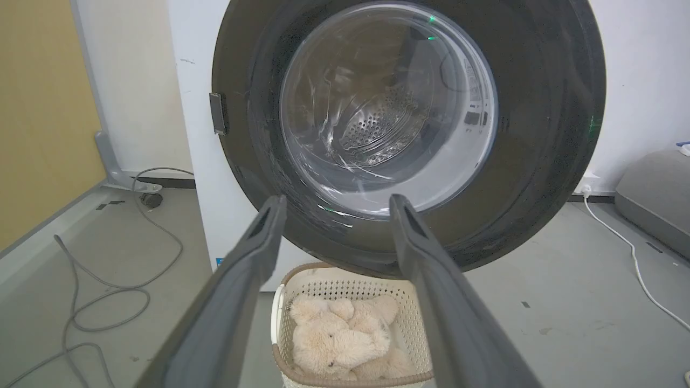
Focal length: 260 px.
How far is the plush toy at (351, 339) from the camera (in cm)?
45.6
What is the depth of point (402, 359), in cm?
51.3
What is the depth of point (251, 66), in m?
0.37
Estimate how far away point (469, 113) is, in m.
0.47
